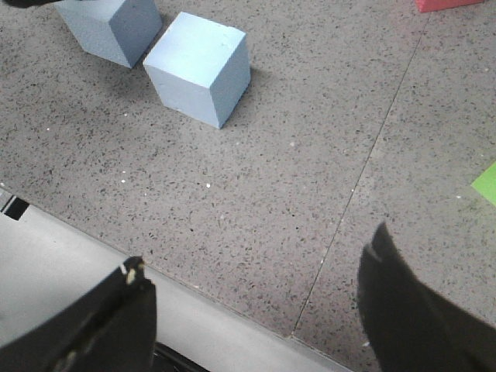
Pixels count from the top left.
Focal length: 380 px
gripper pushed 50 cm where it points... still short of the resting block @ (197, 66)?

nope

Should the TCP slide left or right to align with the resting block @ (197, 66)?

left

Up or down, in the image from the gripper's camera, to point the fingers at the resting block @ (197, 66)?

up

